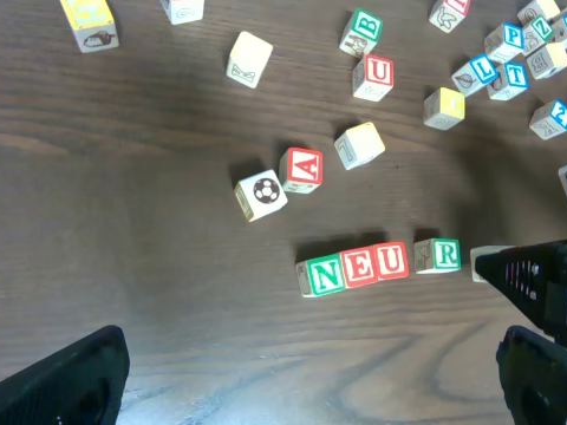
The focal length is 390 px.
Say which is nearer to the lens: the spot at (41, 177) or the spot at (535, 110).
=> spot at (41, 177)
